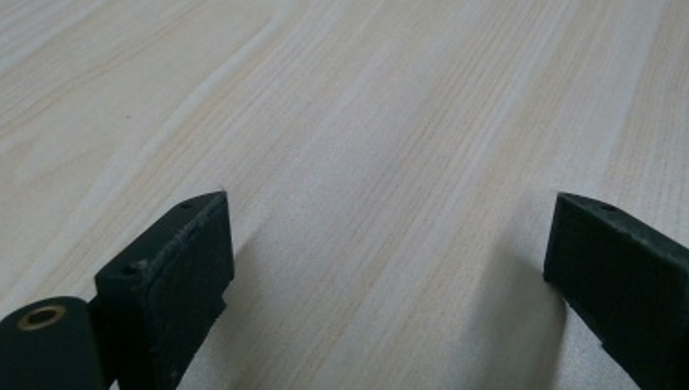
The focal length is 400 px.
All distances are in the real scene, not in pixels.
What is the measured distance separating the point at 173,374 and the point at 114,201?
6.5cm

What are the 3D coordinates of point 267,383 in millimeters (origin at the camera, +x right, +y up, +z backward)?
(-18, -43, -92)

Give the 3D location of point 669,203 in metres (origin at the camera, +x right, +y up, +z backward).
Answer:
(0.092, -0.002, -0.110)

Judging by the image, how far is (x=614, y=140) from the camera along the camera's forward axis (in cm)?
12.0

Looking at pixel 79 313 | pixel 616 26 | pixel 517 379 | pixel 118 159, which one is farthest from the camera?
pixel 616 26

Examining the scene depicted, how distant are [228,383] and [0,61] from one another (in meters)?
0.137

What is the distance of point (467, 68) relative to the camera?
5.29 inches

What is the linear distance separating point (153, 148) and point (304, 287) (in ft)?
0.210

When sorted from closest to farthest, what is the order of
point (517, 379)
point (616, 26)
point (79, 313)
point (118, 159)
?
1. point (79, 313)
2. point (517, 379)
3. point (118, 159)
4. point (616, 26)

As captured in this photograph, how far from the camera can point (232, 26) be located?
14.6 centimetres

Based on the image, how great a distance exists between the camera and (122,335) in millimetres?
63

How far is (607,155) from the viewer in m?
0.117

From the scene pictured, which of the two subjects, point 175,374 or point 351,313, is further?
point 351,313

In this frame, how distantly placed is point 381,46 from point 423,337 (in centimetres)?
9.7

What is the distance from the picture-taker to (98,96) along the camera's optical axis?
131 millimetres

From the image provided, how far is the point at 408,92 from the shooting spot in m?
0.130

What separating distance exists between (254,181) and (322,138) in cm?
2.4

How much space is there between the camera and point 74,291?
0.102m

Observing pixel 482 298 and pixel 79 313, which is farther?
pixel 482 298

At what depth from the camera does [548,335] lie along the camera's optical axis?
3.74 inches

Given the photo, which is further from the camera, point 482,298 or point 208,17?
point 208,17

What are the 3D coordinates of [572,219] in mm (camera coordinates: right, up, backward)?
(47, -5, -81)

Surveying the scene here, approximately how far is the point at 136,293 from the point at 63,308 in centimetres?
1.3
